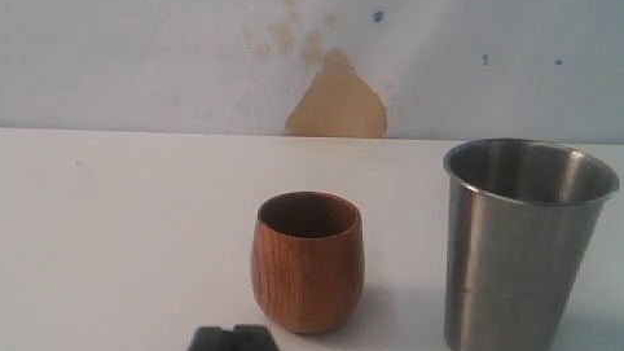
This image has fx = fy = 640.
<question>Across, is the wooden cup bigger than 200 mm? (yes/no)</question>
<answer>no</answer>
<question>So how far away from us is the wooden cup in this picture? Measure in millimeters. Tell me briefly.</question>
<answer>Looks like 393 mm.</answer>
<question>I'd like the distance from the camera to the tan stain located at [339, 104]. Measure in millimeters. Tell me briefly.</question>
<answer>Somewhere near 683 mm.</answer>
